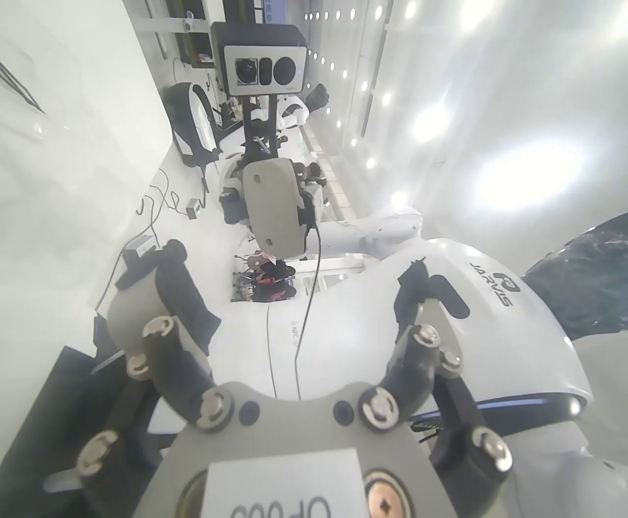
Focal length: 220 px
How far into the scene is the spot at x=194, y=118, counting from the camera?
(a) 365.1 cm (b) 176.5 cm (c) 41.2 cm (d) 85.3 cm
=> (b) 176.5 cm
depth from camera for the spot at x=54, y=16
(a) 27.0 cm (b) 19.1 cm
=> (a) 27.0 cm
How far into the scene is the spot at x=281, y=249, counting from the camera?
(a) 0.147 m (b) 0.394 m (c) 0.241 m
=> (a) 0.147 m
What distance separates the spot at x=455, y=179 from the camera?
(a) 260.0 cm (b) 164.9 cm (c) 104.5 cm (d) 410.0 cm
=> (d) 410.0 cm
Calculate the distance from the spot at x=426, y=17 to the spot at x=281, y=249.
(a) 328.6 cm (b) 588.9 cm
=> (b) 588.9 cm
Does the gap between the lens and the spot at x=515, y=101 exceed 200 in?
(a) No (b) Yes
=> (a) No
